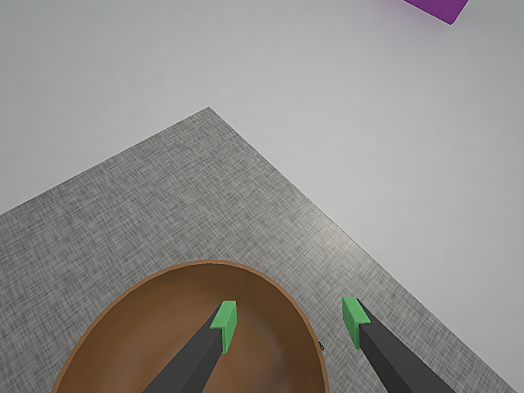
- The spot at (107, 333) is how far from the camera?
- 0.175 m.
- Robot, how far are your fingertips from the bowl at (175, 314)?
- 0.110 m.
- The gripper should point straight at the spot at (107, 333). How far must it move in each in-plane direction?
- 0.124 m left, 0.029 m down.
